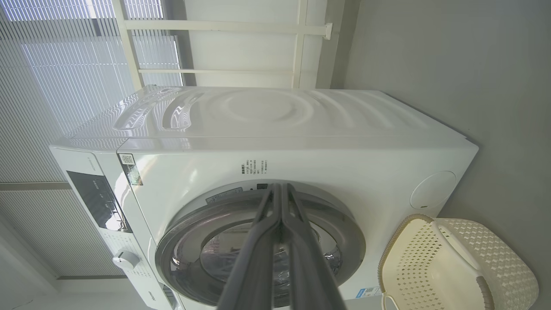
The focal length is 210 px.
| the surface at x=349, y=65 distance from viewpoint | 1043 millimetres |
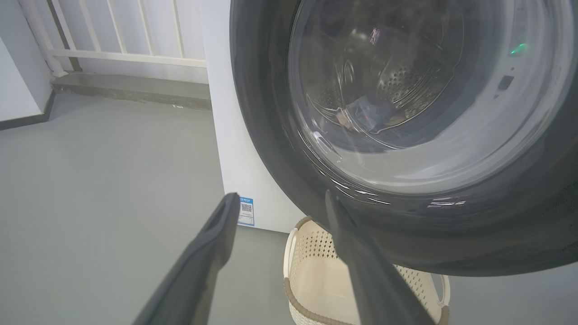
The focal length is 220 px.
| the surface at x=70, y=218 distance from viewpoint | 599 millimetres |
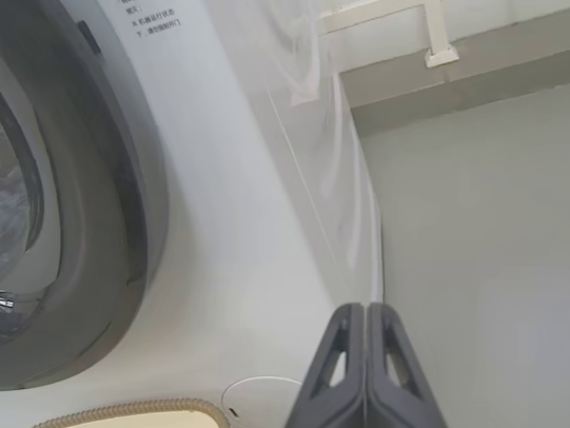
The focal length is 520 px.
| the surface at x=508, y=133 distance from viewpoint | 1030 millimetres |
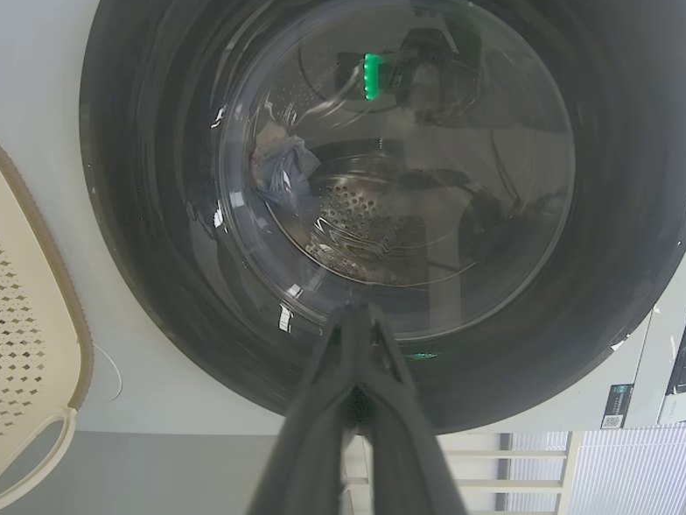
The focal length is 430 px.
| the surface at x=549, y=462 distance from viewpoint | 1307 millimetres |
